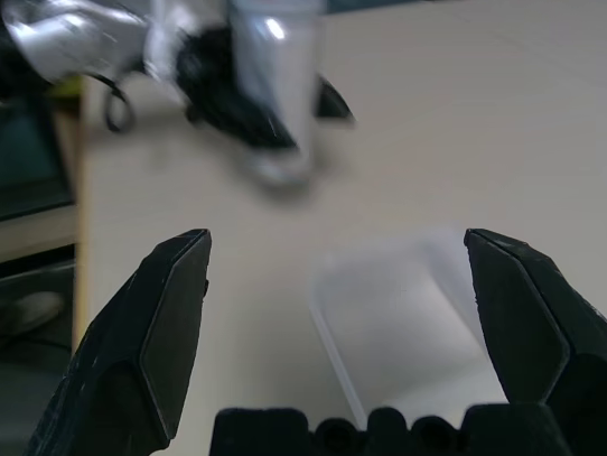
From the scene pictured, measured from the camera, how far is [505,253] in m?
0.102

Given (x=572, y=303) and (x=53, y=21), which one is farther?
(x=53, y=21)

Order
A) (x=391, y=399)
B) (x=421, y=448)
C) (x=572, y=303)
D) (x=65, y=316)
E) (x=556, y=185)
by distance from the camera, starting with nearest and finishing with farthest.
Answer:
(x=421, y=448) → (x=572, y=303) → (x=391, y=399) → (x=556, y=185) → (x=65, y=316)

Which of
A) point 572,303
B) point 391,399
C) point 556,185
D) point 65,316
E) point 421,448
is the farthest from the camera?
point 65,316

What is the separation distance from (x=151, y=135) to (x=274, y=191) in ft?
0.485

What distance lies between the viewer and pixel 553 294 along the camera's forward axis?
0.284 ft

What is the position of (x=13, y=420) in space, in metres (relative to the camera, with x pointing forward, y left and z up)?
(0.399, 0.261, -0.174)

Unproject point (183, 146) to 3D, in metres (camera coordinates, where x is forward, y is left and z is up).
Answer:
(0.402, 0.110, 0.075)

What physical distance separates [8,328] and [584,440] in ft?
3.752

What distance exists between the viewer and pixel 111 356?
0.073m

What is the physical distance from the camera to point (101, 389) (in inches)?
2.72

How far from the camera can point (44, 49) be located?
271 mm

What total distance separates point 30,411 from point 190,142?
289 millimetres

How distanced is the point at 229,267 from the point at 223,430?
9.42 inches

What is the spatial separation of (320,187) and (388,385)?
0.174 meters

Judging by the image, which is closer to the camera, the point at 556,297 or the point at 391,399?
the point at 556,297

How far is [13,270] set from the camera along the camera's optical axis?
113.0 centimetres

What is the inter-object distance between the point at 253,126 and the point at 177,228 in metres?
0.110

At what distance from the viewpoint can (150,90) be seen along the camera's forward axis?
0.490 m

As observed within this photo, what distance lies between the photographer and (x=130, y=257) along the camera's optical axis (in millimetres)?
303

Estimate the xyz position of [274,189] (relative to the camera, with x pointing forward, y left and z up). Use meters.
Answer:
(0.356, 0.023, 0.031)

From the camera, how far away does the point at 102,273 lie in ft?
0.959

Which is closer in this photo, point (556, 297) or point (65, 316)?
point (556, 297)
